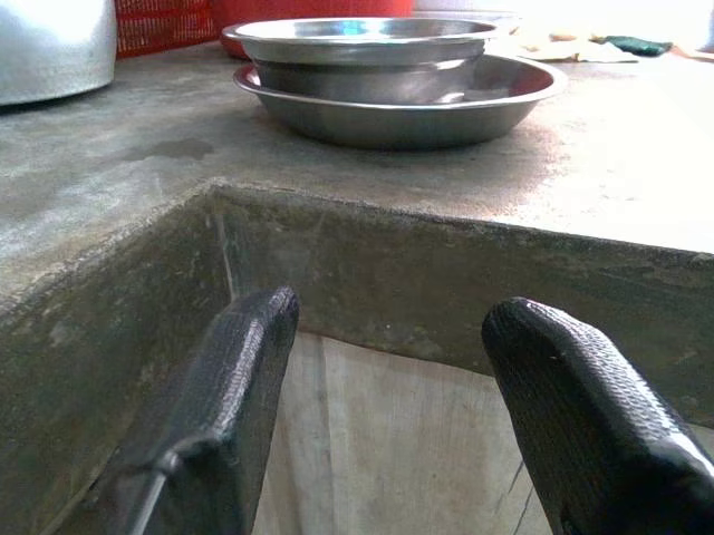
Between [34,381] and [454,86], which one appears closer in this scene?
[34,381]

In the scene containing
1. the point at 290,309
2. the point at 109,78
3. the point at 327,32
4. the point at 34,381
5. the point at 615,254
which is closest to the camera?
the point at 290,309

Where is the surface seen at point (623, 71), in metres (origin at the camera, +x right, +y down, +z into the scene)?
(0.245, -0.181, 0.422)

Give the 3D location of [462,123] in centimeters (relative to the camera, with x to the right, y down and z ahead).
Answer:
(4.7, -6.6, 21.0)

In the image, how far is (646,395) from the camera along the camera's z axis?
6.3 cm

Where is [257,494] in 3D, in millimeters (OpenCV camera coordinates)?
(-16, 36, 71)

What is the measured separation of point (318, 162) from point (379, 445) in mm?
190

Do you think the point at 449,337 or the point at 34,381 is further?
the point at 449,337

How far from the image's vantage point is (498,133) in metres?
0.23

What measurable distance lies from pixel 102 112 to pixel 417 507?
0.36 m

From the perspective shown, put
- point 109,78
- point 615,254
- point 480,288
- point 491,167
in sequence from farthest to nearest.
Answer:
point 109,78 > point 491,167 > point 480,288 > point 615,254

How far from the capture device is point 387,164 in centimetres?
21.4

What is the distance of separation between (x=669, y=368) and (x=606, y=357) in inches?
5.11

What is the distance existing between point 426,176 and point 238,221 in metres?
0.09

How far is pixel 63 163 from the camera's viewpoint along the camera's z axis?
8.79 inches

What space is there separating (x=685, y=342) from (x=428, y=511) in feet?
0.77

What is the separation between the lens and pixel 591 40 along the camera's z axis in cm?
56.0

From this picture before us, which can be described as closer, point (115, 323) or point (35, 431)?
point (35, 431)

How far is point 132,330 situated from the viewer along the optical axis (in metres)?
0.17

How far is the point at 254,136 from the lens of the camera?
0.26m

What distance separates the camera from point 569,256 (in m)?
0.16

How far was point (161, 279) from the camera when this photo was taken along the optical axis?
0.18 m

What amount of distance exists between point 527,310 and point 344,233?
0.11 metres
